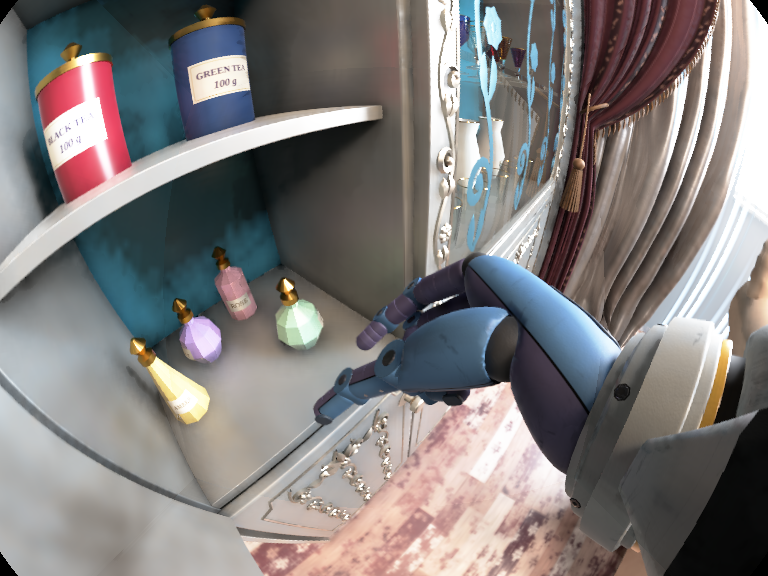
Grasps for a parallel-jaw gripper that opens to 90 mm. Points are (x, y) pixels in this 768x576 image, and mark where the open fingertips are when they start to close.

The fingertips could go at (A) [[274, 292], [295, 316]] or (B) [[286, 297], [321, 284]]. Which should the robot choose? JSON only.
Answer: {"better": "A", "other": "finger_hits_object"}

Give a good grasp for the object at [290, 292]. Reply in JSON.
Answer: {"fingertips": [[266, 311], [314, 296]]}

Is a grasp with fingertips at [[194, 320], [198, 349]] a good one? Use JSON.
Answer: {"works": false, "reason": "finger_hits_object"}

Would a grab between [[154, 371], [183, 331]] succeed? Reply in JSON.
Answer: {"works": false, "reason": "misses"}

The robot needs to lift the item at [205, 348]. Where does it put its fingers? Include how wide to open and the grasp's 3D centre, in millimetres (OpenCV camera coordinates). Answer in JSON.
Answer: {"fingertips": [[171, 329], [203, 311]], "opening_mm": 50, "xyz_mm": [-250, 41, 295]}

